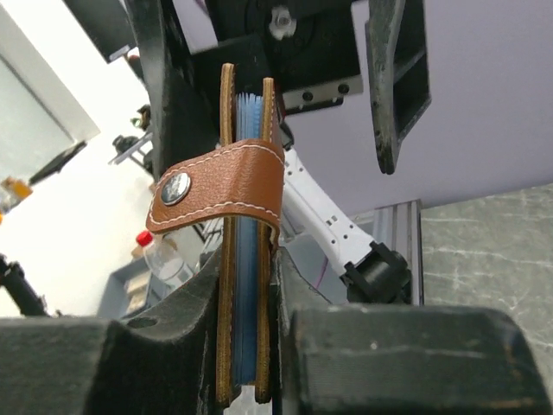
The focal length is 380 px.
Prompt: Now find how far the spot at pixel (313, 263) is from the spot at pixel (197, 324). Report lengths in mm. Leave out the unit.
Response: 740

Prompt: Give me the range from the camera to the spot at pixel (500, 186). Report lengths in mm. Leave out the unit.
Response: 715

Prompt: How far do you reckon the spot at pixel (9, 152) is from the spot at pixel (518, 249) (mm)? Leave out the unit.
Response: 2802

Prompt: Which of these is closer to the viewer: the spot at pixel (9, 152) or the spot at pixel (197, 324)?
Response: spot at pixel (197, 324)

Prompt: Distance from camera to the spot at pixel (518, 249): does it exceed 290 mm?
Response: Yes

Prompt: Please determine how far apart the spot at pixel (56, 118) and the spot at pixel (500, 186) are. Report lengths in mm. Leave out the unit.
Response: 2950

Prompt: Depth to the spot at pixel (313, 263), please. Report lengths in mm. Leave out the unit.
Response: 798

